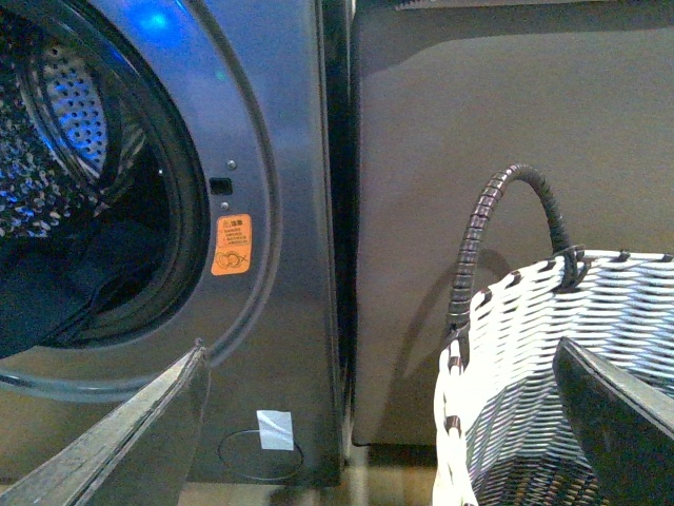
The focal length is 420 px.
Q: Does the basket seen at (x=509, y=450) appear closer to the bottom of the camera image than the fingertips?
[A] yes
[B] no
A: A
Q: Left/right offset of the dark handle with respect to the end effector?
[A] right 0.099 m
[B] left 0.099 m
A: A
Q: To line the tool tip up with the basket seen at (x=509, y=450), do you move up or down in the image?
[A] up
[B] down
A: B
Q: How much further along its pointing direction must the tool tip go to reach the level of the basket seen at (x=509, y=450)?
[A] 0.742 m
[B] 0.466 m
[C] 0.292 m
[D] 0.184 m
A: D
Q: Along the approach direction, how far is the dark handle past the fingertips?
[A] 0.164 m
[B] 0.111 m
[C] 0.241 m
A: A
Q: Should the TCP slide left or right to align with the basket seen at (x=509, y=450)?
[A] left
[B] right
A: B
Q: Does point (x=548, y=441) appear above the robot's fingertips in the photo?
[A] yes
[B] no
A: B
